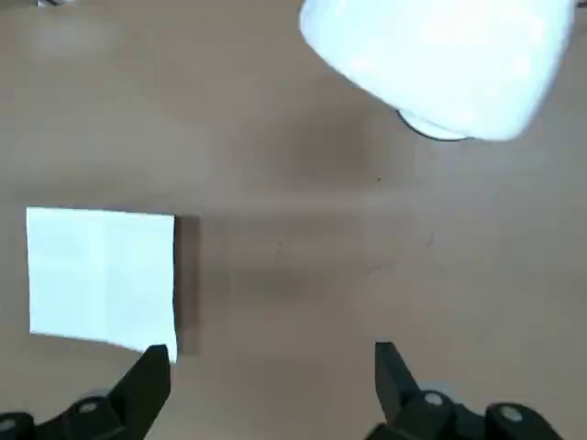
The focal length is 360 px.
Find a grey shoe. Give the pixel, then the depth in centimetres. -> This image doesn't seem to have a grey shoe in it.
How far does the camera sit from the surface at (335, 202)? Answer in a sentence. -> Measured from the camera, the surface at (335, 202) is 45.5 centimeters away.
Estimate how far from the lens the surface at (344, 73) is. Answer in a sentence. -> The surface at (344, 73) is at a depth of 12.5 centimeters.
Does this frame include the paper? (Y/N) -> Y
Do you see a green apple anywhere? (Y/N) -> N
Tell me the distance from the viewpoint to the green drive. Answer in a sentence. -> I'd need a view that shows the green drive, and this one doesn't.
